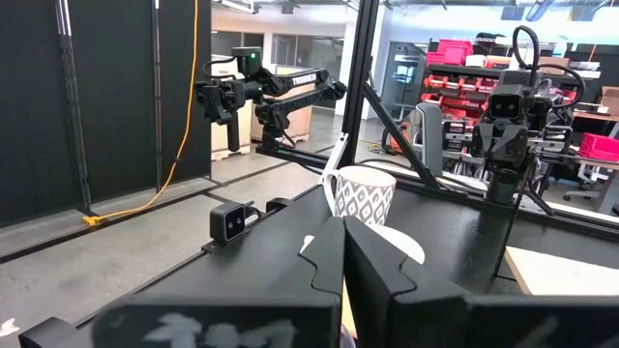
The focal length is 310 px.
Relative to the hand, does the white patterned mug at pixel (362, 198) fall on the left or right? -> Right
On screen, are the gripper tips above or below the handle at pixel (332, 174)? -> Below
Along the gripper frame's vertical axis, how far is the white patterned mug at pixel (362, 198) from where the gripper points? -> Down by 12.3 cm
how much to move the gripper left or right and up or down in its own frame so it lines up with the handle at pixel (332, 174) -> Right by 2.1 cm and down by 11.1 cm
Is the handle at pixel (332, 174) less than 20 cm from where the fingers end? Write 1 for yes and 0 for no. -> 0
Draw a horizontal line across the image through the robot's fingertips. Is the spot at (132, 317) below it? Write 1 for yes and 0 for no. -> 1
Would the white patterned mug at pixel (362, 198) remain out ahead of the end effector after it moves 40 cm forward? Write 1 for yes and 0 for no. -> 0
